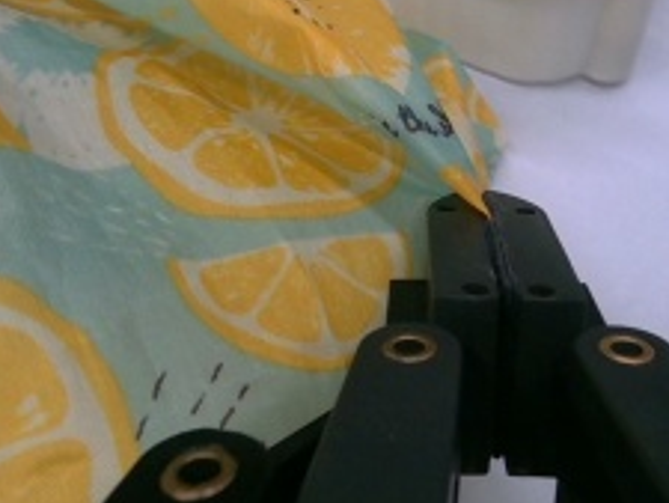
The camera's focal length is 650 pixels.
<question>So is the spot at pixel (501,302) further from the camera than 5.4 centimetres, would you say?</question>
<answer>Yes.</answer>
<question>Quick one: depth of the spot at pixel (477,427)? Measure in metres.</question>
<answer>0.080 metres.</answer>
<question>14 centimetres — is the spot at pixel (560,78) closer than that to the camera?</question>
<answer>No.</answer>
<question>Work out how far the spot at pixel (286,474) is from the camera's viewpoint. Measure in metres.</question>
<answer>0.065 metres.</answer>
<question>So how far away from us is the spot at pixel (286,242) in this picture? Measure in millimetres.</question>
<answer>130 millimetres.</answer>
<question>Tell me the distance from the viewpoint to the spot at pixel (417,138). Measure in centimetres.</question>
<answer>11.5 centimetres.</answer>
